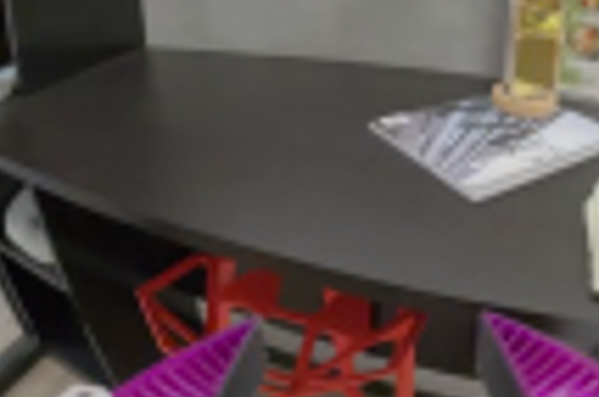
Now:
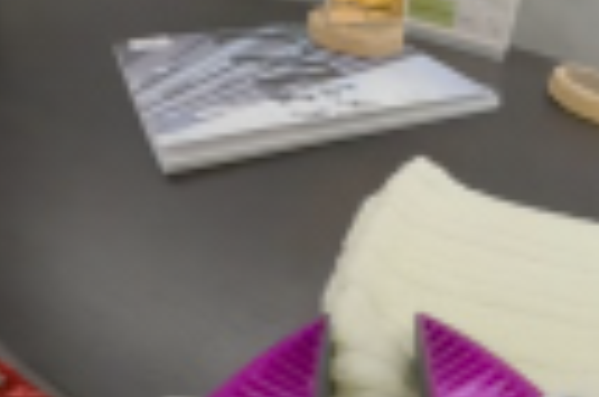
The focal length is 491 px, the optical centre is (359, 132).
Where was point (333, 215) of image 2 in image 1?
[571, 212]
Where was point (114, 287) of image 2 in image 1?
[493, 259]
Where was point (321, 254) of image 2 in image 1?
[576, 230]
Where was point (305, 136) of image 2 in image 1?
[535, 173]
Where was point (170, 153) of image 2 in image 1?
[474, 191]
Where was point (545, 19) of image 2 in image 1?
out of view
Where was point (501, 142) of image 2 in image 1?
out of view
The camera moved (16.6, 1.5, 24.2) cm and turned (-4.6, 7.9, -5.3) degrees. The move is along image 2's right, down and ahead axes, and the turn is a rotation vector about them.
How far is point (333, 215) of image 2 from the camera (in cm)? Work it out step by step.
Match in image 1: (571, 212)
Lens distortion: too large to triangulate
Depth ≈ 27.8 cm
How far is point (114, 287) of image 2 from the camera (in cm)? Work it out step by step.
Match in image 1: (493, 259)
Lens distortion: too large to triangulate
Depth ≈ 20.0 cm
